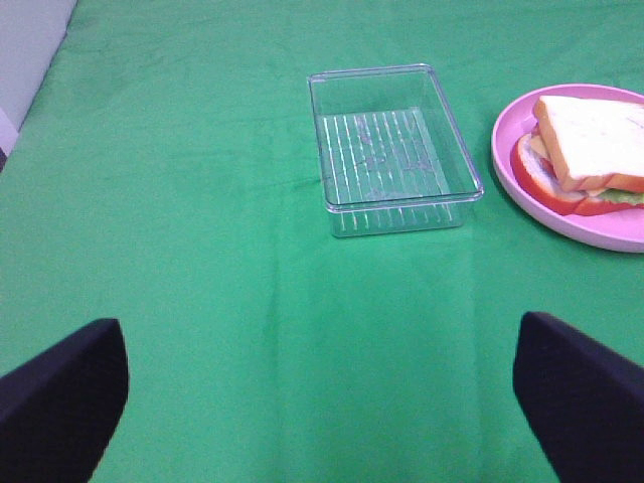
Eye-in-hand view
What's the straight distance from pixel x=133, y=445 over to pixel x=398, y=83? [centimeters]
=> 41.7 cm
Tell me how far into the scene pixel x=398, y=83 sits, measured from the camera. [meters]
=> 0.537 m
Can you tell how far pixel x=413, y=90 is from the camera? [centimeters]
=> 54.4 cm
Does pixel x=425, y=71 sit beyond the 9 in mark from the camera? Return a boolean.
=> True
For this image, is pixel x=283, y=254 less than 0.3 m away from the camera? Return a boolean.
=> False
